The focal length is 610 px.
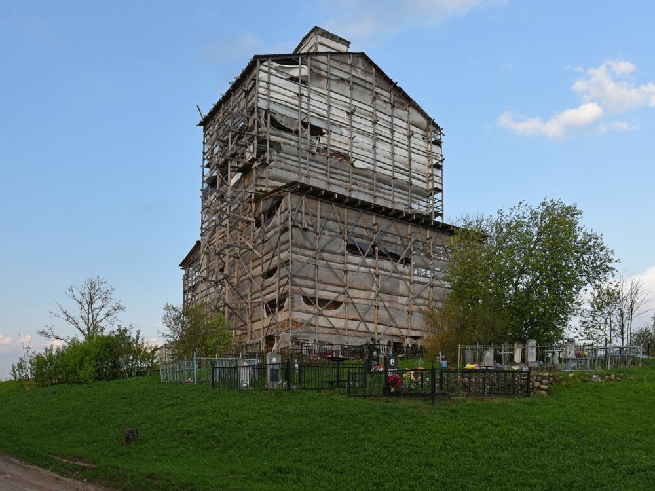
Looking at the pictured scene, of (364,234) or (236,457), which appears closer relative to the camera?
(236,457)

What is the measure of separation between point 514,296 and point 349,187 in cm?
1803

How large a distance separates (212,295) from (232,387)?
25.8m

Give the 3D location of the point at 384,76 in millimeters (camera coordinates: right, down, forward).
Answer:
(5215, -15344, 55147)

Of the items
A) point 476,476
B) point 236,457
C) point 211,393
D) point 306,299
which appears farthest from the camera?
point 306,299

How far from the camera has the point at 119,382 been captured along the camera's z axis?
31128mm

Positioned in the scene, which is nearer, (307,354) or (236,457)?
(236,457)

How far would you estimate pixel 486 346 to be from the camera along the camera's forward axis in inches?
1233

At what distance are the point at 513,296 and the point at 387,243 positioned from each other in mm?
12770

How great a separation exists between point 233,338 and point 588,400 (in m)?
27.6

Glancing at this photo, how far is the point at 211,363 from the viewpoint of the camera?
28.6 m

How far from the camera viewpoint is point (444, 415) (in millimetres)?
17651

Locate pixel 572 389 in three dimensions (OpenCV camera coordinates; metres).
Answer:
(8.91, 5.23, 22.06)

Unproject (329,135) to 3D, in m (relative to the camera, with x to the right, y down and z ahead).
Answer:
(0.19, -9.12, 50.09)

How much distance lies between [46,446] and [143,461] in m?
4.78

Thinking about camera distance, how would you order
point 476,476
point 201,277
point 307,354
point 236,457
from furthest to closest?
point 201,277
point 307,354
point 236,457
point 476,476

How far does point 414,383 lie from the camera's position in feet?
68.0

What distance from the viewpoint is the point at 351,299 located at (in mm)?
43841

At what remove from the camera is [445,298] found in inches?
1860

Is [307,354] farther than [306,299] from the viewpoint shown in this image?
No

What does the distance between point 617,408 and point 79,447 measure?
16.8m

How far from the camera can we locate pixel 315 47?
176 feet

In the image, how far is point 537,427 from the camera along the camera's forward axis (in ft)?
54.1
